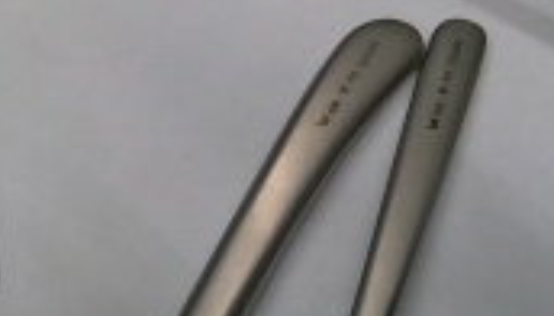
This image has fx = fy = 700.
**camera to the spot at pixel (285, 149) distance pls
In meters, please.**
0.153 m.

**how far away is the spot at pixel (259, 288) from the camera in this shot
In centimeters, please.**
13.9 cm.

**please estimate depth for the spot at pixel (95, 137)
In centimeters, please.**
16.3 cm.

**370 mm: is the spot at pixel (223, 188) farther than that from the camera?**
No.

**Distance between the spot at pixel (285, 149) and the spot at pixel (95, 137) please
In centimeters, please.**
4.6 cm.

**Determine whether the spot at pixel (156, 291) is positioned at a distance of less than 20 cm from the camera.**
Yes.

